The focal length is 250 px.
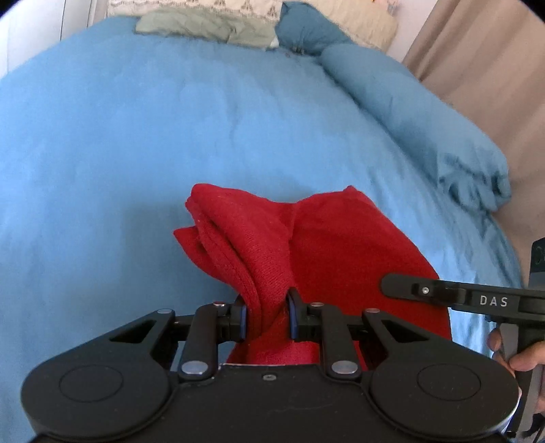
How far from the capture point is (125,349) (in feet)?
0.205

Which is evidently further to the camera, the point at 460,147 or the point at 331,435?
the point at 460,147

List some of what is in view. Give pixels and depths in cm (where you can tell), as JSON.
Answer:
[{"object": "beige curtain", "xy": [493, 68]}, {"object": "small red knit garment", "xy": [316, 245], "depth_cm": 21.5}, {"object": "rolled blue duvet", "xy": [425, 123], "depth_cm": 53.5}, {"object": "blue bed sheet", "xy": [136, 143], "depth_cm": 28.8}]

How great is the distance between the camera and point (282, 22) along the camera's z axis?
1010mm

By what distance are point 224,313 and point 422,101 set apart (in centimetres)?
77.6

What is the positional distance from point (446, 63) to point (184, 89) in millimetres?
1229

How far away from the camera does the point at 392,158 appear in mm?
540

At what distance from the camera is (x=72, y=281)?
0.536 ft

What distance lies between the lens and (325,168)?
39.9cm

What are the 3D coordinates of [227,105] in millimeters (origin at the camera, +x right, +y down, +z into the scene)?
(-81, -254, 435)

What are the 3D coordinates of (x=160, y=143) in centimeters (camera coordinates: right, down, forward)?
(-14.6, -12.6, 30.2)

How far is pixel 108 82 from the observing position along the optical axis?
0.369 metres

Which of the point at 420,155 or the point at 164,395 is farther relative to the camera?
the point at 420,155

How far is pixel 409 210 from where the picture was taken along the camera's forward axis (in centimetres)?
42.8

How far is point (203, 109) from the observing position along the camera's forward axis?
396 millimetres

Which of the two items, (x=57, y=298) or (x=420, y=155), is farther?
(x=420, y=155)

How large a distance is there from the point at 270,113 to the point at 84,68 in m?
0.475

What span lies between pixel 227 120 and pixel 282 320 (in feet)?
1.212
